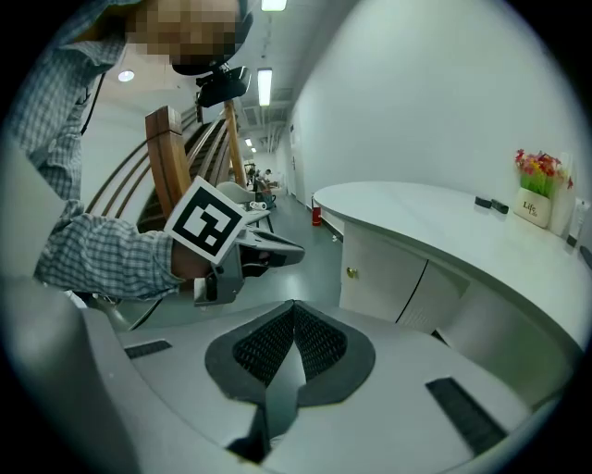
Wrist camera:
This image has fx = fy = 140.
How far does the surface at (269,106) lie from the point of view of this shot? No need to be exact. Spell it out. two hundred fifty-nine centimetres
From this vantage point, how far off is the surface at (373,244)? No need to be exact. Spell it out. twenty-four centimetres
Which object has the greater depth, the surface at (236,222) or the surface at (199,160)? the surface at (199,160)
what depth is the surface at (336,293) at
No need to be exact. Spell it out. ninety-seven centimetres
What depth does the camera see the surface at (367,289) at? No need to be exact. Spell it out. twenty-eight centimetres
